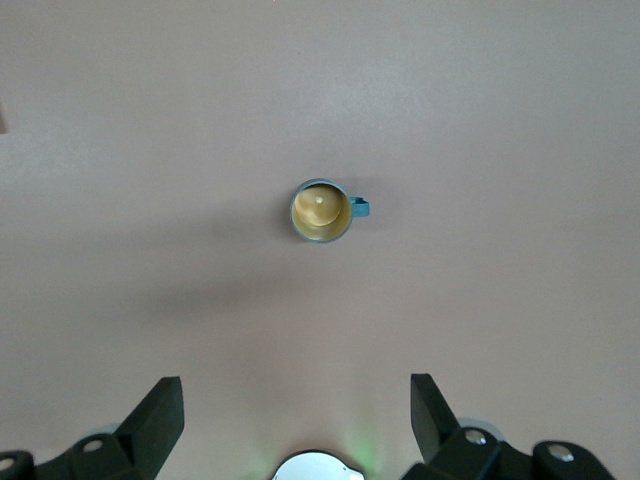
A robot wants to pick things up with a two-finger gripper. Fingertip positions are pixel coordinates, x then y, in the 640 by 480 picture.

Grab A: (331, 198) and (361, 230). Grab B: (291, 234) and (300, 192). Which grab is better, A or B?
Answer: A

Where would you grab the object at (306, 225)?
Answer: [[327, 209], [357, 238]]

